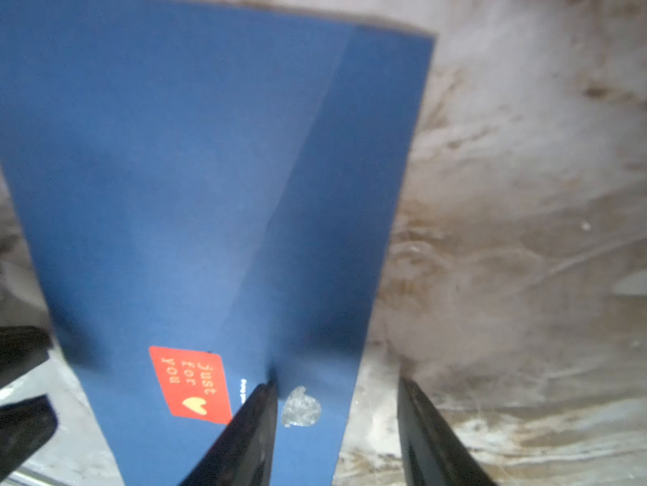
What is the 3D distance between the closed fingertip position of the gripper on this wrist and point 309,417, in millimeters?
19

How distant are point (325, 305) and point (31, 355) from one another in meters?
0.11

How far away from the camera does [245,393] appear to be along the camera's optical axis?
0.10m

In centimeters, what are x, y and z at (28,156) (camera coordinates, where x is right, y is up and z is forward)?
(-7.8, 2.1, 7.6)

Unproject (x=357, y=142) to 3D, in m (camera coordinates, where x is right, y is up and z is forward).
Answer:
(0.008, 0.022, 0.062)

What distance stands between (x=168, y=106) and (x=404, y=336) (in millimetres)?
85

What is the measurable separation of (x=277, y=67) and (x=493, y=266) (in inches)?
2.69

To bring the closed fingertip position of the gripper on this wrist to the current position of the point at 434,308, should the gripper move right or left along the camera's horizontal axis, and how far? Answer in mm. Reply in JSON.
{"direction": "right", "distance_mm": 26}

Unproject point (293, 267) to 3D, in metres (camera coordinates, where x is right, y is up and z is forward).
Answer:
(-0.008, -0.006, 0.078)

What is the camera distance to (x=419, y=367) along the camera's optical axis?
8.7 cm

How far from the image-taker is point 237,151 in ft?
0.22

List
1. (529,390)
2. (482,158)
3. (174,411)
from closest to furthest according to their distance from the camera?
1. (482,158)
2. (529,390)
3. (174,411)

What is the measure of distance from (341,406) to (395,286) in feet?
0.17

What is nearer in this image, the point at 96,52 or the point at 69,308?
the point at 96,52

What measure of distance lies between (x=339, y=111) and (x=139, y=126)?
0.159 ft

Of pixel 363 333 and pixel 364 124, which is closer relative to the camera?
pixel 364 124

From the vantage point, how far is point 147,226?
3.13 inches

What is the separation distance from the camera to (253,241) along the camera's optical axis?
0.252 ft

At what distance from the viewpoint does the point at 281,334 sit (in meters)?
0.09

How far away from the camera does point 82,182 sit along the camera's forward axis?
0.08m

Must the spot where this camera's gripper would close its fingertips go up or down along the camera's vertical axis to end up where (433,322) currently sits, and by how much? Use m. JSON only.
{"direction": "up", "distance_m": 0.028}

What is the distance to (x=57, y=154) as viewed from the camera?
7.5 cm

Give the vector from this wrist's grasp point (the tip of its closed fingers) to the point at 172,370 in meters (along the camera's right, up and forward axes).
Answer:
(-0.062, 0.006, 0.011)

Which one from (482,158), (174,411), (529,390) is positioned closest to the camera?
(482,158)

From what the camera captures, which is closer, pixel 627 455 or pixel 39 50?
pixel 39 50

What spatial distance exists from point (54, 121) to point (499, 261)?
116mm

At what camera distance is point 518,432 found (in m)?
0.09
